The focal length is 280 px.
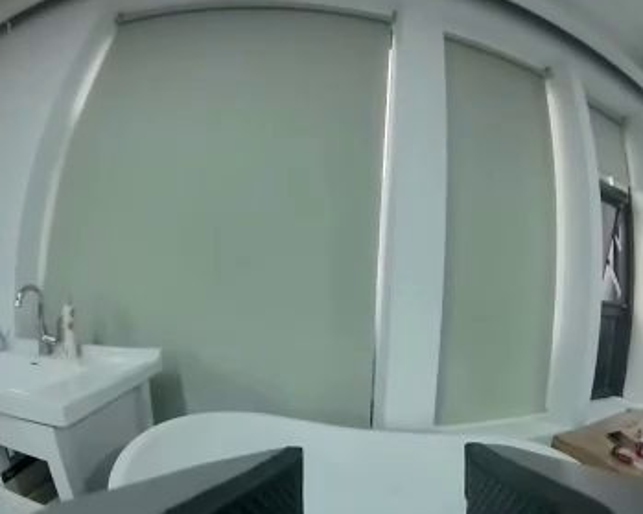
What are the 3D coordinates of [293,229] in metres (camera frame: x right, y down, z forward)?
(-0.113, -0.113, 1.168)

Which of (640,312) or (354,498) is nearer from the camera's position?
(354,498)

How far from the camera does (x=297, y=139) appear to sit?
1.23m

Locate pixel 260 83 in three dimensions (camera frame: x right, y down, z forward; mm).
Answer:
(-307, -817, 1278)

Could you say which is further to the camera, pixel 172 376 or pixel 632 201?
pixel 632 201

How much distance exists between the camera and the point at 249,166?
3.967ft

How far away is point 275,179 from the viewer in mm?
1201

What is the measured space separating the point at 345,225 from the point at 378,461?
3.043 ft

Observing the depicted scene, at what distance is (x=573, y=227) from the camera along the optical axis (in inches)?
44.18

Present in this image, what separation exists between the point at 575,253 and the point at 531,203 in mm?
361

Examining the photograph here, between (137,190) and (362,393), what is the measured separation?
4.320ft

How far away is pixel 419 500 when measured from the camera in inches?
27.84

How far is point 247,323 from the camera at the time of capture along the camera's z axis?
1.11 m

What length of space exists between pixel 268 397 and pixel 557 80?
2428 mm

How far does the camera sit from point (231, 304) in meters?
1.12

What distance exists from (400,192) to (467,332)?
70.0 cm

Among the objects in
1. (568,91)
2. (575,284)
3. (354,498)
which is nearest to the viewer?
(354,498)

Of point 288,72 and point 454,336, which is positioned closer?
point 454,336

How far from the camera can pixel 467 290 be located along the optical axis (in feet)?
3.78

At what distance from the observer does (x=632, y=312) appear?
1.18 m

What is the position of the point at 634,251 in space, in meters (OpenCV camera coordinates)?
(2.203, -0.172, 1.249)

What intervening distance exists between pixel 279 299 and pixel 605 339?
7.316 feet

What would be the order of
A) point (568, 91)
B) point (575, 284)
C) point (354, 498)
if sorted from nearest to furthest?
point (354, 498)
point (575, 284)
point (568, 91)
